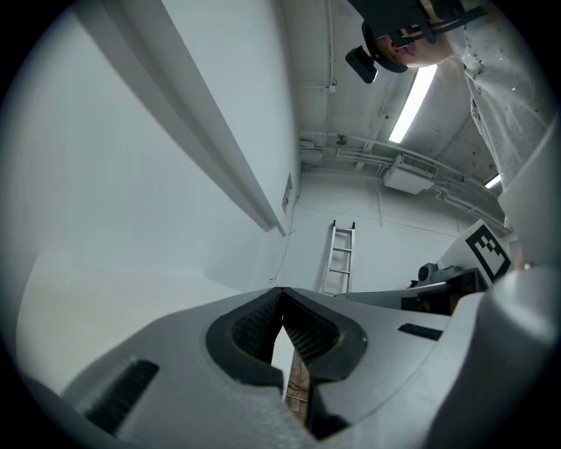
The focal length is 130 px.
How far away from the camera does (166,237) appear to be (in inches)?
18.54

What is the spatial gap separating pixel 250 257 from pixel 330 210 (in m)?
1.859

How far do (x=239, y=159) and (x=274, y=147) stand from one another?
1.773 ft

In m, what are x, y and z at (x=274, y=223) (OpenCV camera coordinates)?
(-0.094, -0.005, 1.853)

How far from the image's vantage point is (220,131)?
1.704 ft

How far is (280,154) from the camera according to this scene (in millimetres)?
1304

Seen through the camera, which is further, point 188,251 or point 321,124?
point 321,124

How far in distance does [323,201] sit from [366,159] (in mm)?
1244

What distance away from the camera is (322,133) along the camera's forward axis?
1889 millimetres

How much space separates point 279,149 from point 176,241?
1.180 metres

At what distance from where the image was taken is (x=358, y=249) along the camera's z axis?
225.0 centimetres

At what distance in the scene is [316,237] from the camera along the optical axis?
8.004 feet

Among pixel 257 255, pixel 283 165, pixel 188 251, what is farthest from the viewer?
pixel 257 255

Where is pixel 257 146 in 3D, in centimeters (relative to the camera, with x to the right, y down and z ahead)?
(-15.9, -50.3, 79.0)

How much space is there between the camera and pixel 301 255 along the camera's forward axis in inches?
93.30

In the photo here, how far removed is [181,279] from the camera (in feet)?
1.799

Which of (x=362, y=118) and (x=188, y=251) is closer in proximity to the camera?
(x=188, y=251)

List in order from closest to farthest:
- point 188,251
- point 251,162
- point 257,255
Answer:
point 188,251 < point 251,162 < point 257,255

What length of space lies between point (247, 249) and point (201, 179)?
893 mm

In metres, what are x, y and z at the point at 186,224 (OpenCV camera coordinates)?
(-0.471, 0.003, 0.573)

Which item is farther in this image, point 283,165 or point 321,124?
point 321,124

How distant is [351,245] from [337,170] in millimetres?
1670

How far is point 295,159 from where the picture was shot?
2136 mm
